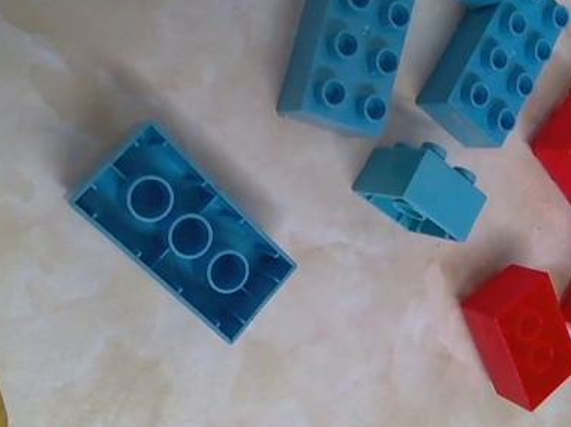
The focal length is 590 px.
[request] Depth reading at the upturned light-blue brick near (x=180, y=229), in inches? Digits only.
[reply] 6.8
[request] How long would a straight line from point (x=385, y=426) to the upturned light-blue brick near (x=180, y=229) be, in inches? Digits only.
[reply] 4.9
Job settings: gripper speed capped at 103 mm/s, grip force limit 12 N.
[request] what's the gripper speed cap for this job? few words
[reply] 103 mm/s
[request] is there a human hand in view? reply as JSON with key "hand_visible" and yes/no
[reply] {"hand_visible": "no"}
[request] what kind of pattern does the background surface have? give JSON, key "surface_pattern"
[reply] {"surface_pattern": "mottled, marble-like"}
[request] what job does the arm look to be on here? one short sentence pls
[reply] It looks like picking up or sorting toy building bricks on a flat surface.
